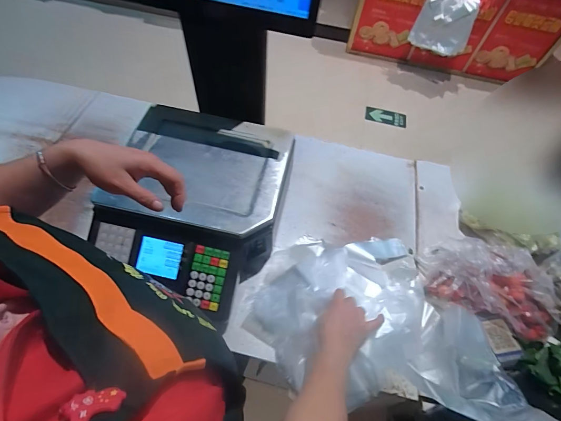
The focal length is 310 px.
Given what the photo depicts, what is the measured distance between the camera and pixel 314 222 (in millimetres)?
778

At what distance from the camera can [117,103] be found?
892 mm

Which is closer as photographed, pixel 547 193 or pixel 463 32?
pixel 547 193

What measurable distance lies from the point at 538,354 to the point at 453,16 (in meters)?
1.880

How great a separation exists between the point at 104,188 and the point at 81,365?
9.22 inches

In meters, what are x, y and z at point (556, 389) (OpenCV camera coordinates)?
(0.473, 0.307, 0.532)

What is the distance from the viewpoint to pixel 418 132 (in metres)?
1.963

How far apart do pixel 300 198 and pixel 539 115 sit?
149.0 centimetres

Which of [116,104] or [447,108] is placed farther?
[447,108]

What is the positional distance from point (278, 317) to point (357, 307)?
15.2 cm

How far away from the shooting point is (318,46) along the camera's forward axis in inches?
90.84

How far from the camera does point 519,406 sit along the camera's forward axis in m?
0.511

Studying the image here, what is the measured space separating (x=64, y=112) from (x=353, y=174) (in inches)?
32.80

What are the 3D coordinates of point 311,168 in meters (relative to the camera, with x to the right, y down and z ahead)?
(0.083, -0.113, 0.840)

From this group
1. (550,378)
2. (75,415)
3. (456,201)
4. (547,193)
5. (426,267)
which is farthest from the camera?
(547,193)

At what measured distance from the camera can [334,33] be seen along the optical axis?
2310mm

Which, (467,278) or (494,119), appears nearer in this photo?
(467,278)

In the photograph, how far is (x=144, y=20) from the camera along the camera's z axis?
2.380m

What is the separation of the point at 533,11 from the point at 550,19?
0.110 meters

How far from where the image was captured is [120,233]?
1.988 feet

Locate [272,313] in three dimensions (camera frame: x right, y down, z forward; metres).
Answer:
(-0.016, 0.202, 0.605)

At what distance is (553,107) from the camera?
4.840 ft

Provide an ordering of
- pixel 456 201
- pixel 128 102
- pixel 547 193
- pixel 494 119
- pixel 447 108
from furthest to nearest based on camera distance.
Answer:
pixel 447 108 > pixel 494 119 > pixel 547 193 > pixel 128 102 > pixel 456 201
